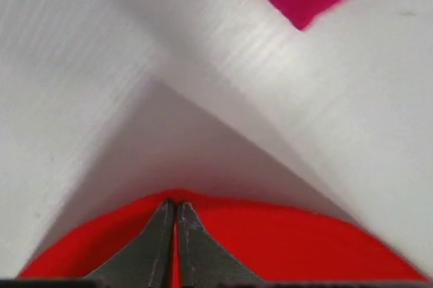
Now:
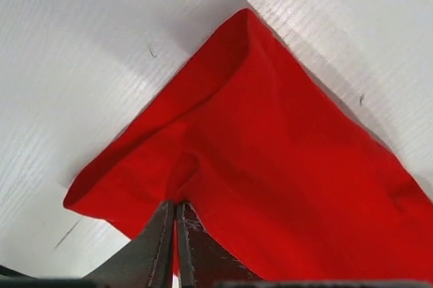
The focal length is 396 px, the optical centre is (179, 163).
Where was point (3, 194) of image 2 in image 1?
out of view
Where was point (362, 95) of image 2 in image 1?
hidden
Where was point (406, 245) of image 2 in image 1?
out of view
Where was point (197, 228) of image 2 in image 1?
on the gripper
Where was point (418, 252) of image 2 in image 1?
out of view
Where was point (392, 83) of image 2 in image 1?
hidden
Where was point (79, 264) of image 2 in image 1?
out of view
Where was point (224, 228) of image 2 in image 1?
out of view
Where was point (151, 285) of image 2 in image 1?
on the gripper
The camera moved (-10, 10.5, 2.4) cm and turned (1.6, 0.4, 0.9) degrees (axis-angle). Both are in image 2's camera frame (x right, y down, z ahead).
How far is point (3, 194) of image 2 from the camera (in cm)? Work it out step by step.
In image 1: out of view, so can't triangulate
Depth ≈ 26.7 cm
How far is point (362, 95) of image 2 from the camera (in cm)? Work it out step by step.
In image 1: hidden, so can't triangulate
Depth ≈ 23.0 cm
